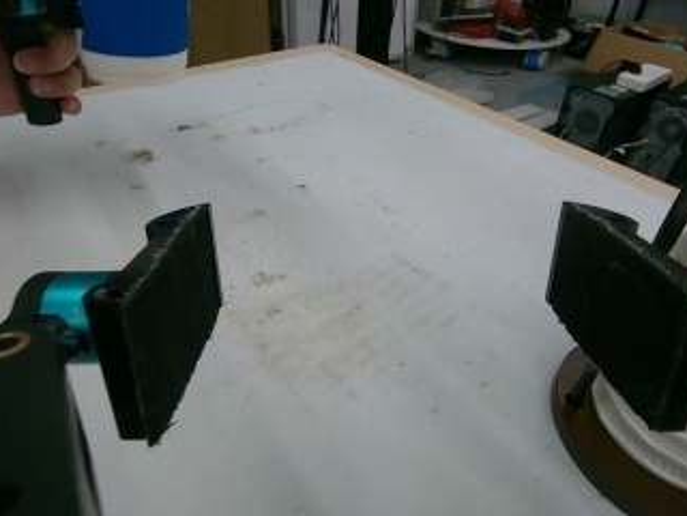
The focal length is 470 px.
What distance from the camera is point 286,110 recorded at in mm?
522

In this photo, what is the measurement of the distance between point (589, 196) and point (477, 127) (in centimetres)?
15.1

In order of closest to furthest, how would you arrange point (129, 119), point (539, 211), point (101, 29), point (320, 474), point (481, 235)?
1. point (320, 474)
2. point (101, 29)
3. point (481, 235)
4. point (539, 211)
5. point (129, 119)

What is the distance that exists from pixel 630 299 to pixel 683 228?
0.360 feet

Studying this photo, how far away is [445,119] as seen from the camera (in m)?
0.52

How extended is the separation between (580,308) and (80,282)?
0.10 metres

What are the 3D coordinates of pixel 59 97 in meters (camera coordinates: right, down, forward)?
(-0.201, -0.113, 0.330)

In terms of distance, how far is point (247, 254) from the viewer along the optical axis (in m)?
0.33

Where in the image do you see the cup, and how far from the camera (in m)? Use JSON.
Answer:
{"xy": [134, 37], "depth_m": 0.247}

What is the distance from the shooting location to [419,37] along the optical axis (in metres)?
2.94

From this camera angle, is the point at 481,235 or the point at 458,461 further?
the point at 481,235

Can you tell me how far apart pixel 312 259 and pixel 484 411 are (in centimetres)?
15.0

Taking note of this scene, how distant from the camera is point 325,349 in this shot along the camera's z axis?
26.4 cm

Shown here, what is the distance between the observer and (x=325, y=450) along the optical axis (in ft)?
0.72

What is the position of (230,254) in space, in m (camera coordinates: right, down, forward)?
(-0.078, -0.002, 0.326)

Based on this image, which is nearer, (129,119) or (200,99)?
(129,119)

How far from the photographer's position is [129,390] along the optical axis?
7.2cm

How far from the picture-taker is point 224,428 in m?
0.23
